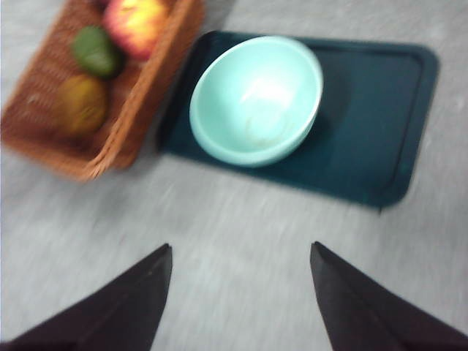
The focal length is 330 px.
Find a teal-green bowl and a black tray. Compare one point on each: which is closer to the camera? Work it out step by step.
Teal-green bowl: pixel (256, 98), depth ~ 35.1 cm
Black tray: pixel (356, 156), depth ~ 30.3 cm
Depths: 30.3 < 35.1
Closer: black tray
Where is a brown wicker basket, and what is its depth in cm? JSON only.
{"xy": [139, 89], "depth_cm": 33.9}
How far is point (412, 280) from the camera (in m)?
0.261
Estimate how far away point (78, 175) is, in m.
0.330
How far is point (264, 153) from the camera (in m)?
0.278
